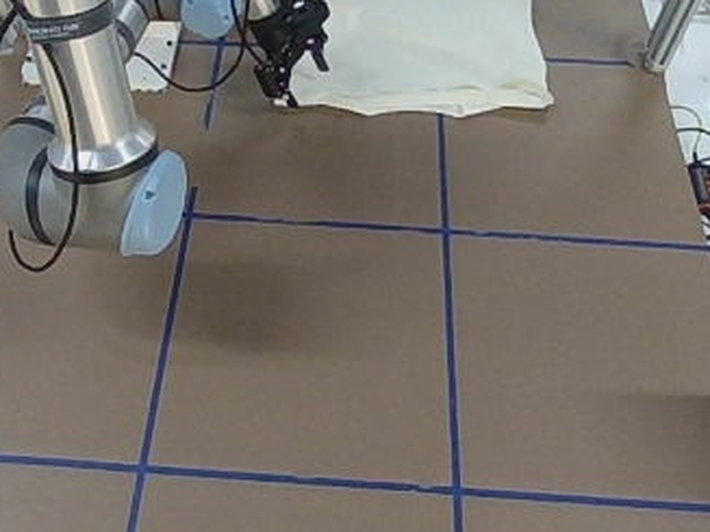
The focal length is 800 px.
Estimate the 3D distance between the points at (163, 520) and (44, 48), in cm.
57.5
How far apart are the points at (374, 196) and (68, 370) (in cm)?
53.2
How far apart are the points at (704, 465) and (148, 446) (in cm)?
71.4
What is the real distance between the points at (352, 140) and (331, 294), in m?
0.307
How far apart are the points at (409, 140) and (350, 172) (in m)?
0.125
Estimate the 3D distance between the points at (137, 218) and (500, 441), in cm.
55.6
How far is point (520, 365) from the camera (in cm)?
110.4
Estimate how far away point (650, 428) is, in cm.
105.4
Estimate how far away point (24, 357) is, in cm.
111.2
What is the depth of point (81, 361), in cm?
110.3
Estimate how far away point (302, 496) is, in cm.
100.0
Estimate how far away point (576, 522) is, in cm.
98.2
